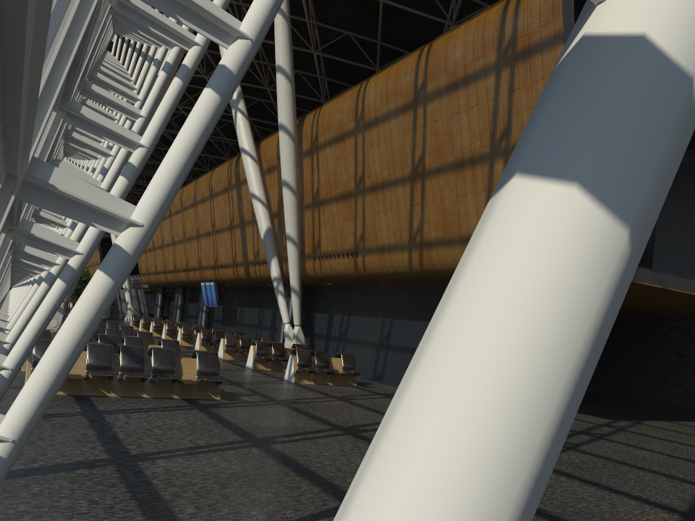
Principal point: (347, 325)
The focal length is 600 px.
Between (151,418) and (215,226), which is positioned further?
(215,226)

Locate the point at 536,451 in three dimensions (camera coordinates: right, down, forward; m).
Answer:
(0.13, 0.09, 0.43)

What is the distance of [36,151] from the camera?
15.5 ft

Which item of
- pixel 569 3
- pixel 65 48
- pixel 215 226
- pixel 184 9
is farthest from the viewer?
pixel 215 226

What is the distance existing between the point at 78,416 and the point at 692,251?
63.6 ft

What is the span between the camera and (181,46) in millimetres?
5589

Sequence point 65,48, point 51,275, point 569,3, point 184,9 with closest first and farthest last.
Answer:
point 65,48, point 184,9, point 51,275, point 569,3

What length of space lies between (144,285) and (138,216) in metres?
47.2

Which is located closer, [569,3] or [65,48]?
[65,48]

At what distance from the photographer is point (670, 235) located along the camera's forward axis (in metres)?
20.5

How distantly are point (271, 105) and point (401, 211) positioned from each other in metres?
35.3

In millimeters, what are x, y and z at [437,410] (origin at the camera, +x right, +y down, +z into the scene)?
(65, 62, 433)

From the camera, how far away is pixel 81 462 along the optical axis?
5.97 m

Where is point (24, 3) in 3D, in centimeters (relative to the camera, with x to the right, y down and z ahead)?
(-56, -56, 104)

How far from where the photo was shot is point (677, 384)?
70.2 feet

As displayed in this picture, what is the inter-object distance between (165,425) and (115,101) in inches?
171

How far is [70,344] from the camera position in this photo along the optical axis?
2.74 metres

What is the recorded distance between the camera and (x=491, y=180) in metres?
12.1

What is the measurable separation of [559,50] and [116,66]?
524 inches

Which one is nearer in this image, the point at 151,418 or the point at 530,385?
the point at 530,385

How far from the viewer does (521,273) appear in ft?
1.47

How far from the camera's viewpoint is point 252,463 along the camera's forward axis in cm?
667

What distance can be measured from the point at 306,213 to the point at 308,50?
16.1 meters
